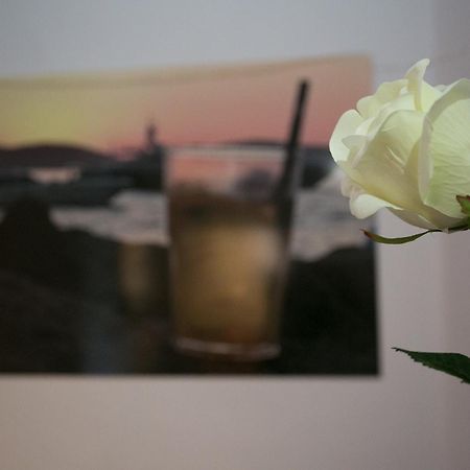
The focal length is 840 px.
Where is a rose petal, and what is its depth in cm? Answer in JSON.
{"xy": [344, 132], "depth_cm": 31.8}
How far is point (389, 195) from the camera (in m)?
0.302
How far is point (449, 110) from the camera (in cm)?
29.8
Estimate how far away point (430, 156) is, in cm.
29.6
